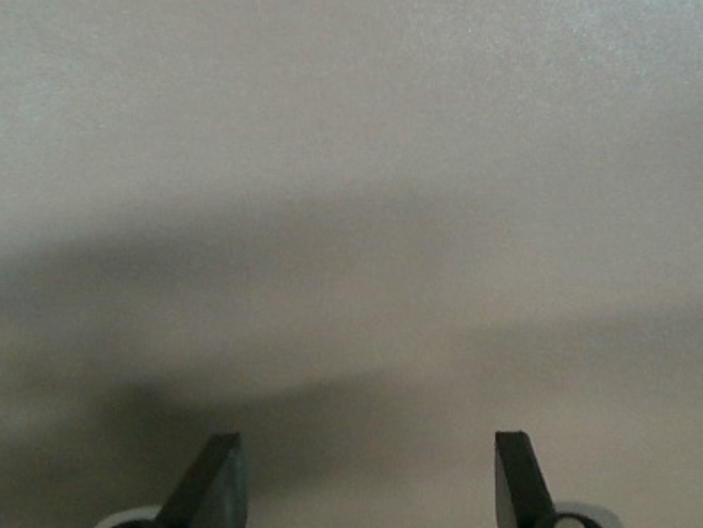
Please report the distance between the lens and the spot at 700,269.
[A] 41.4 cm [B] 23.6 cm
[B]
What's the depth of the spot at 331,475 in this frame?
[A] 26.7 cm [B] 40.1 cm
[A]
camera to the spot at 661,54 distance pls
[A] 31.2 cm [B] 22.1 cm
[B]
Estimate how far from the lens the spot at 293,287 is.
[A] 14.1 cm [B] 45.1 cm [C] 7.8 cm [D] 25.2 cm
[D]
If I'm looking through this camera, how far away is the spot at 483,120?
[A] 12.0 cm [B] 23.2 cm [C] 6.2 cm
[B]
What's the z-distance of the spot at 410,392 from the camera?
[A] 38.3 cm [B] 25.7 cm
[B]
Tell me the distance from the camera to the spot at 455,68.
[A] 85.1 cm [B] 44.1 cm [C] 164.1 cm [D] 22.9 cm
[D]
